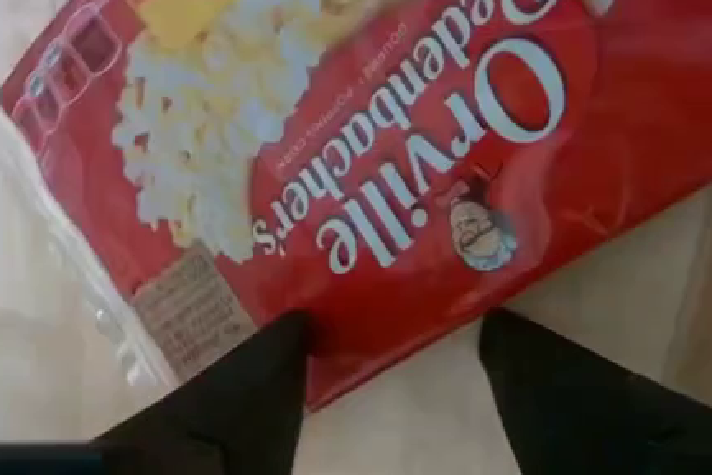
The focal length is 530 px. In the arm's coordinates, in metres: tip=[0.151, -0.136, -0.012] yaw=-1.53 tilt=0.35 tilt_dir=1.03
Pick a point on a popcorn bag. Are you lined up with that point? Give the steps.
Popcorn bag: pixel (347, 125)
Spot straight below the gripper: (399, 332)
Gap right in the picture ≈ -0.008 m
Gap up in the picture ≈ 0.041 m
Picture right, in the arm's axes = (cos(yaw), sin(yaw)) = (cos(-1.53), sin(-1.53)) = (0.041, -0.999)
Picture up, in the arm's axes = (-sin(yaw), cos(yaw)) = (0.999, 0.041)
Move = gap right × picture right + gap up × picture up = -0.008 × (0.041, -0.999) + 0.041 × (0.999, 0.041) = (0.041, 0.010) m
New position = tip + move = (0.151, -0.136) + (0.041, 0.010) = (0.192, -0.126) m
Distance to move = √(0.041² + 0.010²) = 0.042 m
Lined up (within 0.02 m)? 0.042 ≥ 0.02, so no
